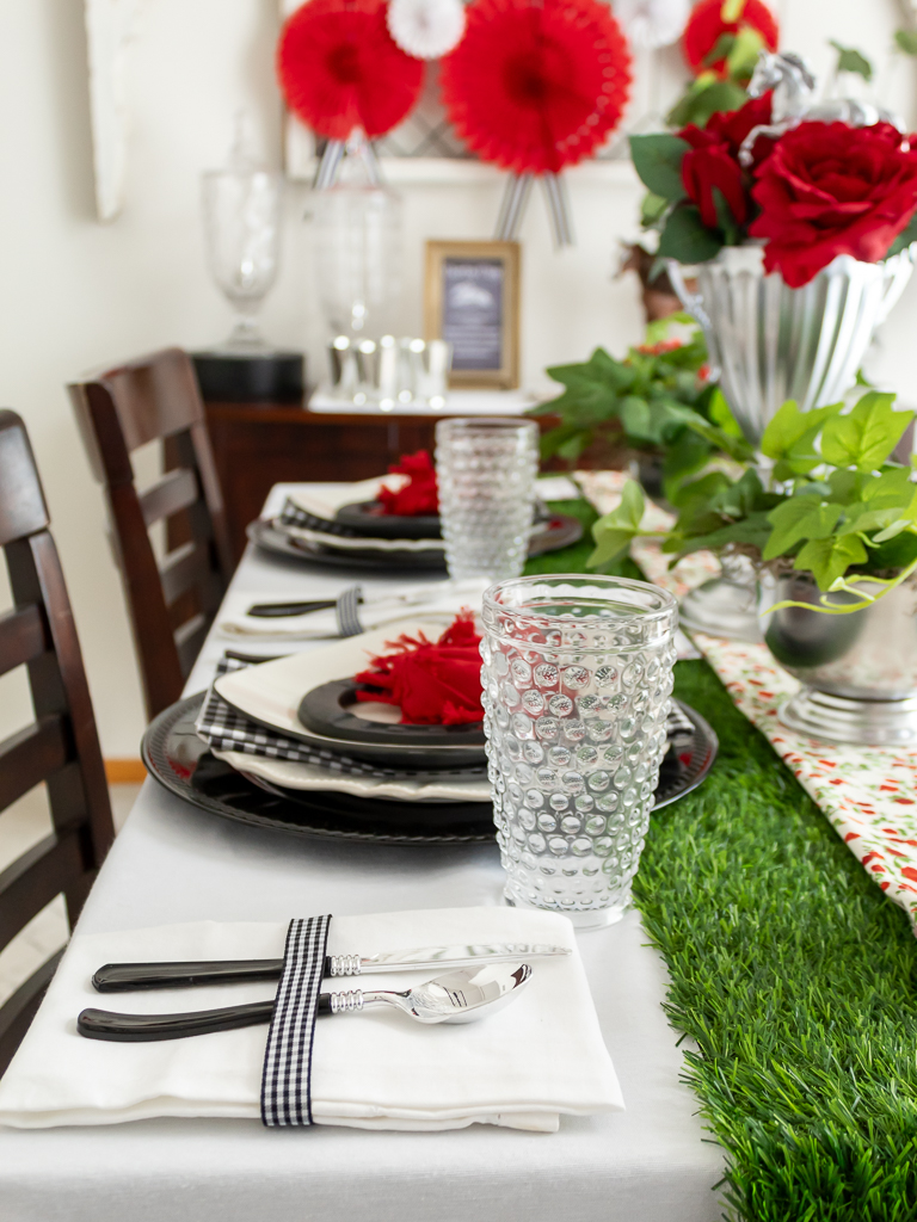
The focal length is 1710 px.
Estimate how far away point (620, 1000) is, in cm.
73.3
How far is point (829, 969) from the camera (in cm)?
74.2
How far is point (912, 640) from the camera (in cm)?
97.3
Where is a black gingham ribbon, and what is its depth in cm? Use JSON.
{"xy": [294, 1026], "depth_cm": 68.2}
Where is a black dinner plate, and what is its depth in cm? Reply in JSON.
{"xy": [361, 814], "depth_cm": 86.2}
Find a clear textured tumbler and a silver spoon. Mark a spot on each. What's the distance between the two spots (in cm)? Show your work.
Clear textured tumbler: at (576, 733), depth ≈ 76.5 cm
Silver spoon: at (414, 1004), depth ≈ 69.4 cm
Offset in the image plane ≈ 12.6 cm
Depth offset = 76.5 − 69.4 = 7.1 cm
Distance = √(offset in the image plane² + depth offset²) = √(12.6² + 7.1²) = 14.5 cm
